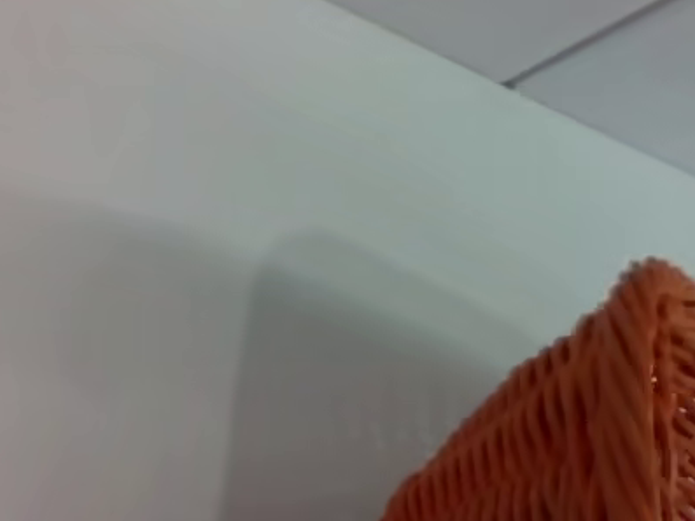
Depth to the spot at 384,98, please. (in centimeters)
The spot at 384,98 sits about 37.5 cm away.

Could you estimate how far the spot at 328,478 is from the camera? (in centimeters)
Roughly 29.2 cm.

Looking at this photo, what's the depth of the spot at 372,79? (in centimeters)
It's about 37.3 cm away.

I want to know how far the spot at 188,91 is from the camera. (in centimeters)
Approximately 31.0 cm.

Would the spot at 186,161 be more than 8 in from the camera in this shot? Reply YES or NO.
YES.

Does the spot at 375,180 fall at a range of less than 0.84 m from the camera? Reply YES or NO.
YES.

